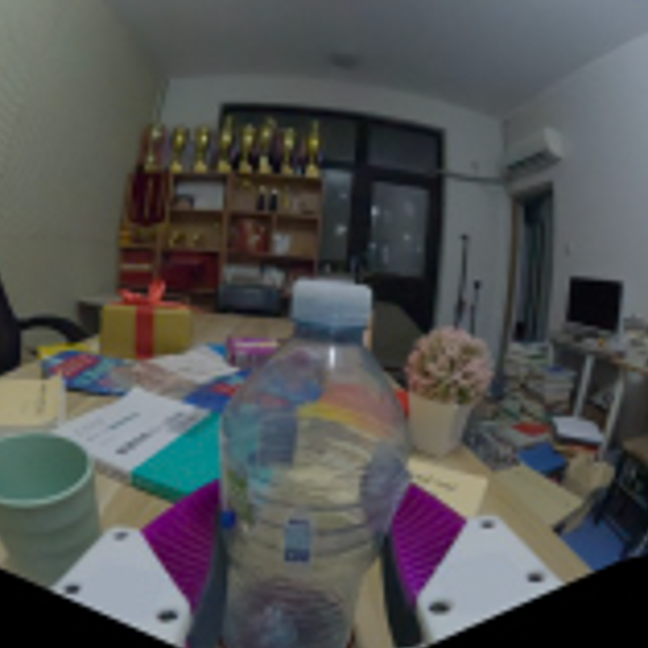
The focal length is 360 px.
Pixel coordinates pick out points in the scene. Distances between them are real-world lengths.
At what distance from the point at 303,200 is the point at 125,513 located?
3177 mm

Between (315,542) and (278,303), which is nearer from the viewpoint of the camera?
(315,542)

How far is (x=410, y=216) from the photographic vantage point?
11.382ft

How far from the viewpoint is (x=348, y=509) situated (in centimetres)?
9.2

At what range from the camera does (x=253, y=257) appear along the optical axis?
3.170 m

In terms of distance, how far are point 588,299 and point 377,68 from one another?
8.942ft

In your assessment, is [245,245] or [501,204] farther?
[501,204]

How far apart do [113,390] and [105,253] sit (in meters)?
2.699

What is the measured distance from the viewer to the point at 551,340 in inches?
93.42

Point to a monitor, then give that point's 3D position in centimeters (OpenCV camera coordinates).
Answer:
(596, 303), at (196.3, -16.7, 201.9)

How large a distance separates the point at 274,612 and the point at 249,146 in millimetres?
3428

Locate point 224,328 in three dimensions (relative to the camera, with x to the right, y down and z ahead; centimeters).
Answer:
(-35.7, 1.4, 127.2)

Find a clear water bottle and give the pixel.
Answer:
(315, 476)

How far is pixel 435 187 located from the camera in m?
3.446

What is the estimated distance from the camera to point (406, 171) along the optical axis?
3.391 meters

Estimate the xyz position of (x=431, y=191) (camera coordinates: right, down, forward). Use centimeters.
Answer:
(112.0, -136.7, 344.8)

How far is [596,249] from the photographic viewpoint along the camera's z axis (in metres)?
2.079

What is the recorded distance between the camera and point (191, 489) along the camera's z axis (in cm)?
29.6

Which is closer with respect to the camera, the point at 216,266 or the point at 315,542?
the point at 315,542
